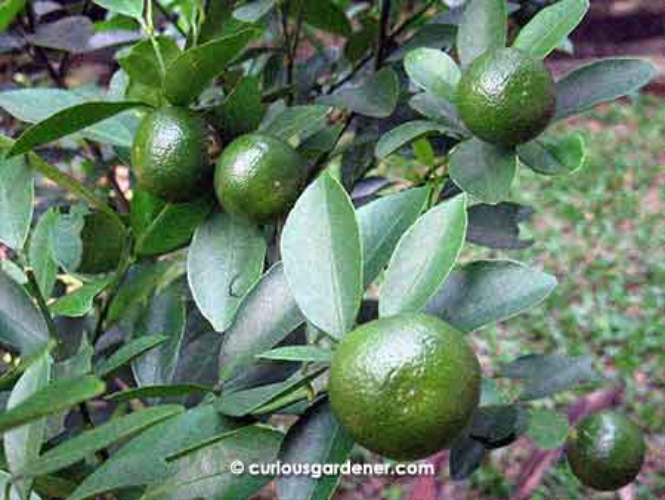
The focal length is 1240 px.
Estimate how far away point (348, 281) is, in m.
0.327
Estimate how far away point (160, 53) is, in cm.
37.3
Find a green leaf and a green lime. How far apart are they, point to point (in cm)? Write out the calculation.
Green leaf: pixel (328, 247), depth: about 33.1 cm
Green lime: pixel (405, 385), depth: about 29.9 cm
Difference in the image plane: about 3.8 cm
Depth difference = 33.1 - 29.9 = 3.2 cm
Distance = sqrt(difference in the image plane^2 + depth difference^2) = sqrt(3.8^2 + 3.2^2) = 5.0 cm
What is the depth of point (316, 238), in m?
0.332
